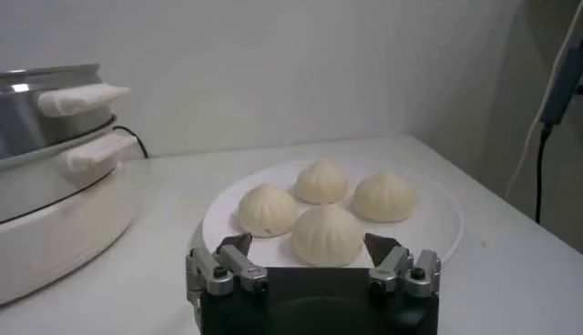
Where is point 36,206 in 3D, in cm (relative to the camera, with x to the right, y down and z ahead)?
(-26.0, 3.8, 29.8)

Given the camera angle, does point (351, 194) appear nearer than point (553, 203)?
Yes

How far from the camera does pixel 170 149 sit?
716 mm

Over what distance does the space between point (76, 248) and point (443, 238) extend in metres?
0.407

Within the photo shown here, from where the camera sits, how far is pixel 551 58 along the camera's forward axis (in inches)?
25.92

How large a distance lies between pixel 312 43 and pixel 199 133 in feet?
1.074

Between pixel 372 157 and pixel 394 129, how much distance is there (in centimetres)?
16.2

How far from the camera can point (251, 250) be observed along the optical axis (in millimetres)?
347

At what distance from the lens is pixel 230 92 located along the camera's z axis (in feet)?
2.183

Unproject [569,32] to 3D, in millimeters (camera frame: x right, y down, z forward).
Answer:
(579, -287, 626)

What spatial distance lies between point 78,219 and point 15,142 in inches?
3.93

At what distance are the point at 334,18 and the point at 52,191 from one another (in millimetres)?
561

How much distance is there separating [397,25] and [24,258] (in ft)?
2.303

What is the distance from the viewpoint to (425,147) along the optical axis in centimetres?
62.9

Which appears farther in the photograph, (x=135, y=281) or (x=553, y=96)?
(x=553, y=96)

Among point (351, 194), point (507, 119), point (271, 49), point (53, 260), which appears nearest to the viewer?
point (53, 260)

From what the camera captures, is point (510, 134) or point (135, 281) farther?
point (510, 134)

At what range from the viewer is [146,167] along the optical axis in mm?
655

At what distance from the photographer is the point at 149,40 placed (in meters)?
0.616

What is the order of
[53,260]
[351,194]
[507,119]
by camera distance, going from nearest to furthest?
1. [53,260]
2. [351,194]
3. [507,119]

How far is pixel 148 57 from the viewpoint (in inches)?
24.81

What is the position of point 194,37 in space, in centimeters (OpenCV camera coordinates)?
(-20.9, -27.2, 61.6)

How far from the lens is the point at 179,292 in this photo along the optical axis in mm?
304
